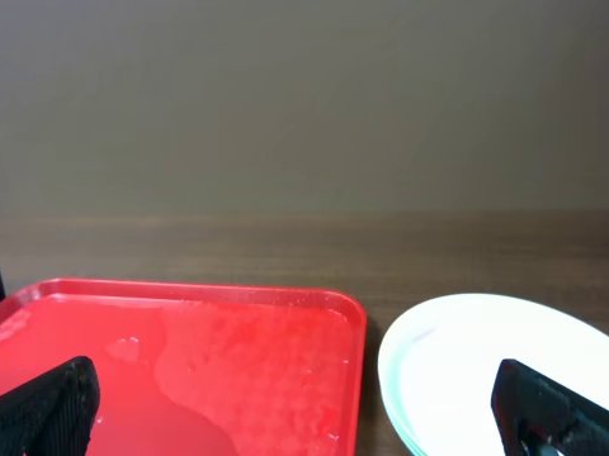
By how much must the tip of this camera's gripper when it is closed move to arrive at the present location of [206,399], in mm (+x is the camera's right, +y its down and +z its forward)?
(-75, 101, 226)

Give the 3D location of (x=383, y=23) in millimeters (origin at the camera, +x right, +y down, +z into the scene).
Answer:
(100, -259, 519)

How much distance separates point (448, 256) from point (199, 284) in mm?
289

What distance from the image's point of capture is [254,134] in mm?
605

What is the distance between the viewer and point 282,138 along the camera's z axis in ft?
1.98

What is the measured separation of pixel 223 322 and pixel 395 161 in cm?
33.8

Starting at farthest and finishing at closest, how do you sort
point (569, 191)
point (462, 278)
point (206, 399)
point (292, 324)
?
point (569, 191) → point (462, 278) → point (292, 324) → point (206, 399)

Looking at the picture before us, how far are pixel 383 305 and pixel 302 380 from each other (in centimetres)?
12.4

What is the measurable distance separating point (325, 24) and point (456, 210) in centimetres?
31.5

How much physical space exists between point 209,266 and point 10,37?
1.531 feet

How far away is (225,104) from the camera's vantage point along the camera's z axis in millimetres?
592

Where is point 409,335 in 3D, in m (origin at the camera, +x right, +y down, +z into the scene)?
(0.085, 0.087, 0.338)

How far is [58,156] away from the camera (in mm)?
670

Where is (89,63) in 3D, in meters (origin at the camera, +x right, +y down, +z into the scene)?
(-0.317, -0.242, 0.595)

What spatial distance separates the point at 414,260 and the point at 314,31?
321 millimetres

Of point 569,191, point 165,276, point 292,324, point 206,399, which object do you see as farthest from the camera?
point 569,191

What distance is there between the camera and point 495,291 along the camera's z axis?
419 millimetres

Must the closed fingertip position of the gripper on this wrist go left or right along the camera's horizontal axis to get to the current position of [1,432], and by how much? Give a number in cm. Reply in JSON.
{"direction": "left", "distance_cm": 4.6}

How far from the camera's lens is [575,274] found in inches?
17.13

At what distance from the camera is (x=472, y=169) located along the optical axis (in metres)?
0.58

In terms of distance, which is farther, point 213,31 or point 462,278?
point 213,31

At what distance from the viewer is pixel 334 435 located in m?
0.28

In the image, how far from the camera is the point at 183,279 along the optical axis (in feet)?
1.63

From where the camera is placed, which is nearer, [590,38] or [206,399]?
[206,399]

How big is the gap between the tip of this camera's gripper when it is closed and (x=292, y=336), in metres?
0.29

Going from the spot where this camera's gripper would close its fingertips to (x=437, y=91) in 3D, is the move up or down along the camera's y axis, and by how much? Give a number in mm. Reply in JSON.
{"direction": "up", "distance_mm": 215}
